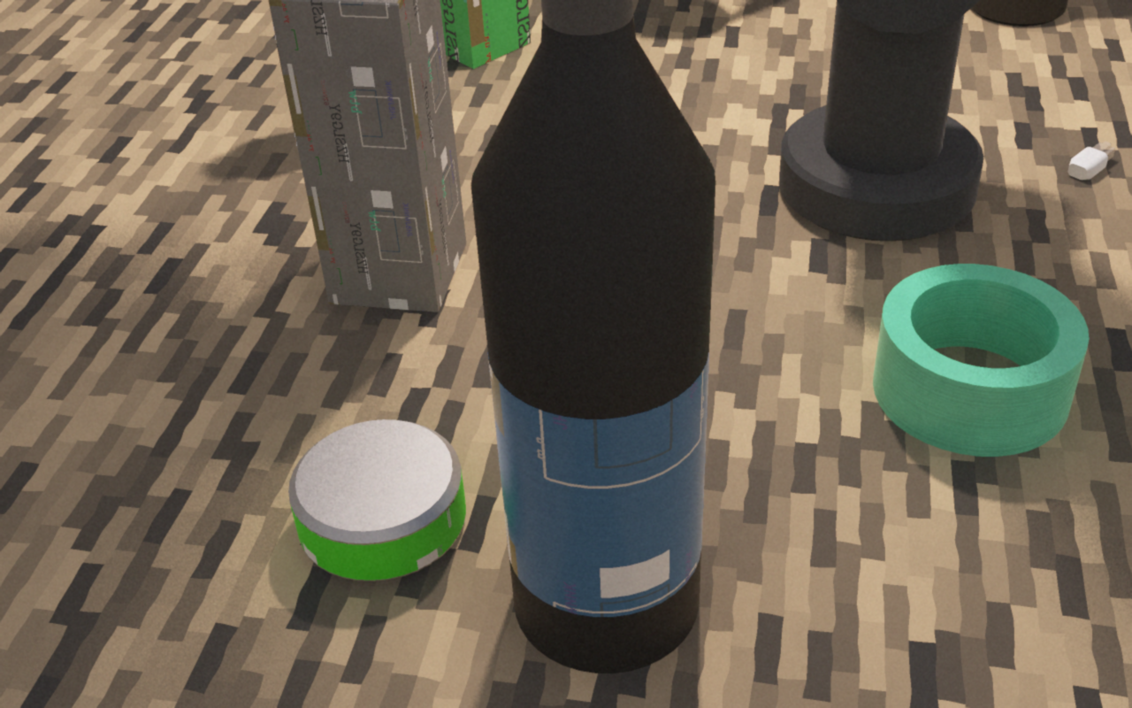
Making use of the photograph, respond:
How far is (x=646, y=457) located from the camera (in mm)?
498

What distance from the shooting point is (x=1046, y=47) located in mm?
1019

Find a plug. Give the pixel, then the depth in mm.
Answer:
[1090,161], 865 mm

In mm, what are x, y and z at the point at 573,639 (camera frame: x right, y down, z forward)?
(3, 125, 568)

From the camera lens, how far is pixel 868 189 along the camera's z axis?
0.809 metres

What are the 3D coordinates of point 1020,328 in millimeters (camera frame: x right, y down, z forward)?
(252, -14, 717)

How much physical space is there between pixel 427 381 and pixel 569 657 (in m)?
0.216

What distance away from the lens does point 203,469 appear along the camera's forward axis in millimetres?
691

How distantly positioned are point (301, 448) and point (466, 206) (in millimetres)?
245

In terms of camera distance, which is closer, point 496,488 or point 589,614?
point 589,614

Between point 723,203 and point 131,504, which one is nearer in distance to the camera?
point 131,504

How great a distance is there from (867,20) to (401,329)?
32.7cm

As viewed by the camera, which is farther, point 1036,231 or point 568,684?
point 1036,231

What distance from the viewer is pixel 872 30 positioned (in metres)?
0.767

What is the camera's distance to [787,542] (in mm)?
635

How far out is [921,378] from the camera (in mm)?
663

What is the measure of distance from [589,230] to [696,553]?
194 millimetres

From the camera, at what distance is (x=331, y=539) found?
23.89 inches
